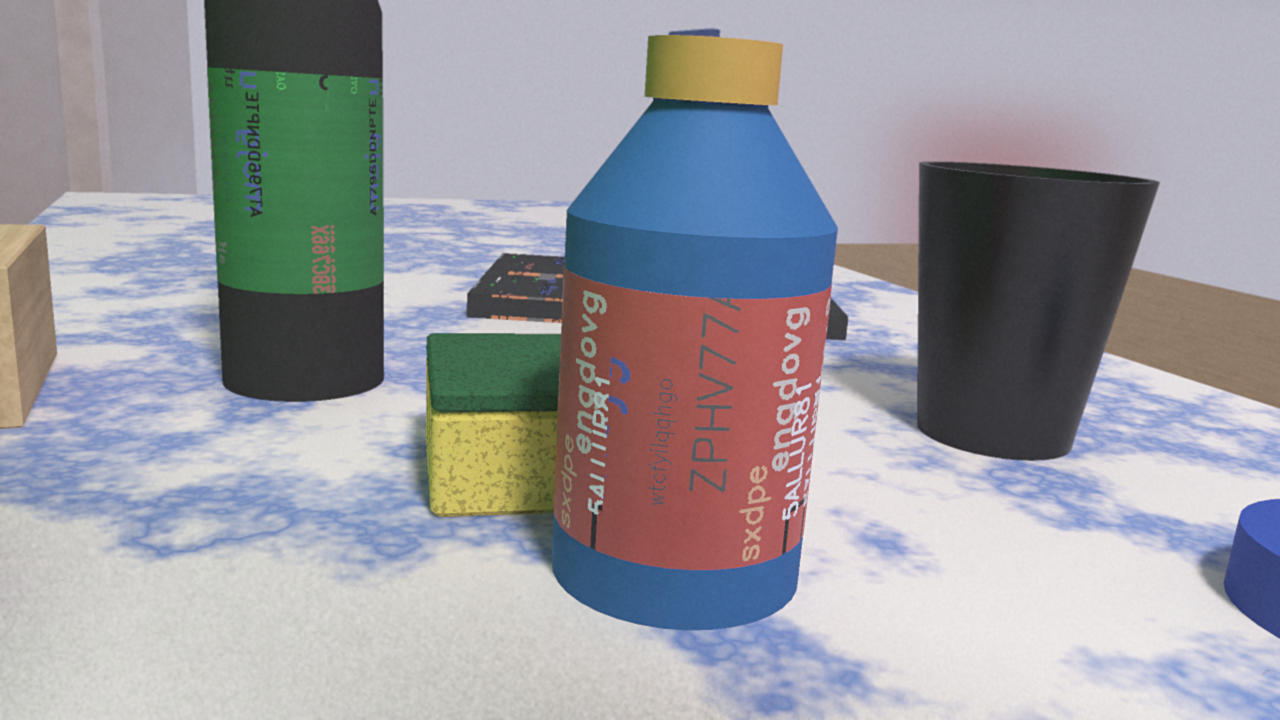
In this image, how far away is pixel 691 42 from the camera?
20.9cm

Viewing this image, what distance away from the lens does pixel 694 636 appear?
0.730 feet

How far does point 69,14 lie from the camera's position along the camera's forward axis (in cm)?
233.0

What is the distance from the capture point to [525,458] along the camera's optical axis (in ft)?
0.90

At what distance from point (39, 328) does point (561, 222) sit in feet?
1.84

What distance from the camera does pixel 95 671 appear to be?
0.643ft

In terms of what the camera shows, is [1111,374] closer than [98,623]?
No

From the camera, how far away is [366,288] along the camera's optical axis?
369mm

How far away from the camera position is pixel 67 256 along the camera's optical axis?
599mm

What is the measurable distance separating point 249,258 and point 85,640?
0.17m

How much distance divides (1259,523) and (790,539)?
12.6cm

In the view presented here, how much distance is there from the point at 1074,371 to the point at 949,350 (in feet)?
0.14

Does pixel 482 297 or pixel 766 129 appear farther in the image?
pixel 482 297

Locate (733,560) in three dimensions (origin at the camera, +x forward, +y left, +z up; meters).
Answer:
(0.222, -0.021, -0.045)

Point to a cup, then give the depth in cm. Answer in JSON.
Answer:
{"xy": [1018, 299], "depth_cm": 32.9}

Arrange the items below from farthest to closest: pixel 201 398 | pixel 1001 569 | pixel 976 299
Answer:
pixel 201 398 → pixel 976 299 → pixel 1001 569

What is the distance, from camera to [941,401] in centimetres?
35.8

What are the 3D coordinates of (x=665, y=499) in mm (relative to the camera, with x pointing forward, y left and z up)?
(217, -6, -30)
